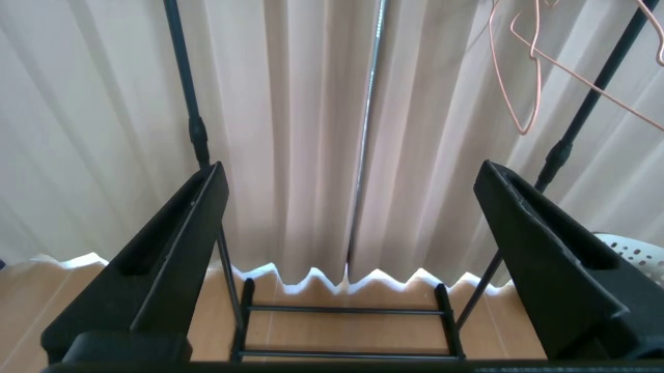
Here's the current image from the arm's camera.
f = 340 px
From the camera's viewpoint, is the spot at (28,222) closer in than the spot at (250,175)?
no
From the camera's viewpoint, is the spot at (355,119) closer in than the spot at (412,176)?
yes
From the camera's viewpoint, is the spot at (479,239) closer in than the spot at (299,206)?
no
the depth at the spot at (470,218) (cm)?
approx. 113.9 centimetres
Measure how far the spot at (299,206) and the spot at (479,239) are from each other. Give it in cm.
approx. 70.0 centimetres
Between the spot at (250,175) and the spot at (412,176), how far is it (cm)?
approx. 48.9 centimetres
